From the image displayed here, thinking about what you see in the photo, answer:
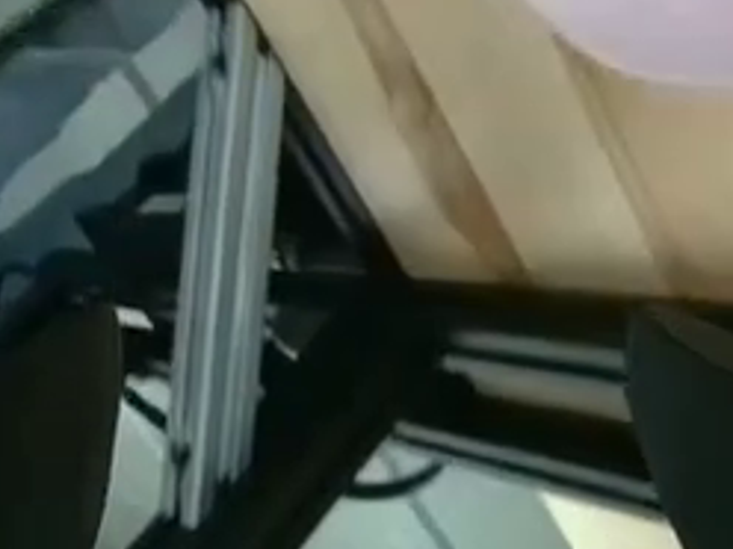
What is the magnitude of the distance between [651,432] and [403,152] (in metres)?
0.190

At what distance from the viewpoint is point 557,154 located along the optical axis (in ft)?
0.818

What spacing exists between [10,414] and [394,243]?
251 millimetres

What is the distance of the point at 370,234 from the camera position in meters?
0.325

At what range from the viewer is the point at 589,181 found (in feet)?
0.816

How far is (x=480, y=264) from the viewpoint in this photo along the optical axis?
0.302 m

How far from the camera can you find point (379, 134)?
11.33 inches

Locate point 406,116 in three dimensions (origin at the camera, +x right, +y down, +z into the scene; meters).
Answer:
(0.011, -0.045, 0.274)

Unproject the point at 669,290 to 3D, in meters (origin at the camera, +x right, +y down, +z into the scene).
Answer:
(0.079, 0.004, 0.259)

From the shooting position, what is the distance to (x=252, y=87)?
29.1 cm

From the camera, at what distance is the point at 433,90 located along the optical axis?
0.853 ft

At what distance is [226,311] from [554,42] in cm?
13.2

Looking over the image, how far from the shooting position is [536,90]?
238 mm

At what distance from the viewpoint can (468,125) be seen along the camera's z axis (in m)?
0.261

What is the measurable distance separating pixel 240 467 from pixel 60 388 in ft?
0.747

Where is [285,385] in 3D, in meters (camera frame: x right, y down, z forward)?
(-0.027, 0.036, 0.324)
